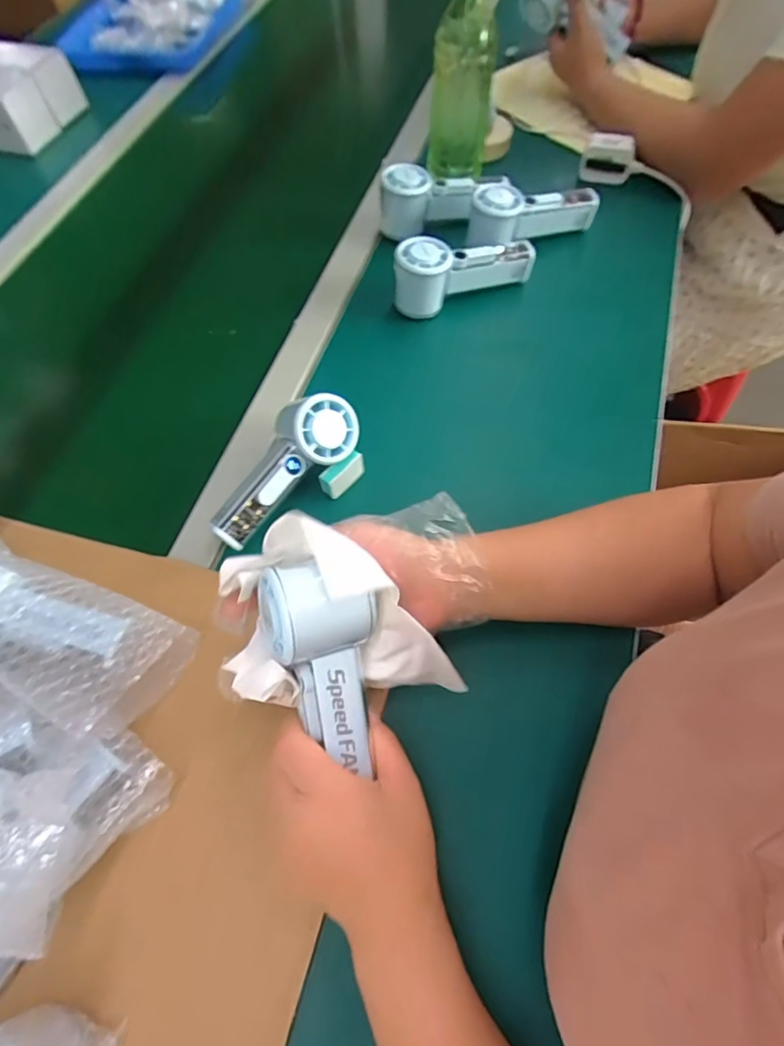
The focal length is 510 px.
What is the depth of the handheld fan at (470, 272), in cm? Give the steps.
Edge pixels: (393, 268), (533, 268)
Actual span ≈ 15.0 cm
Span in pixels = 533 - 393 = 140 px
Depth = focal length × actual span / span in pixels = 510 × 15.0 / 140 = 54.6 cm
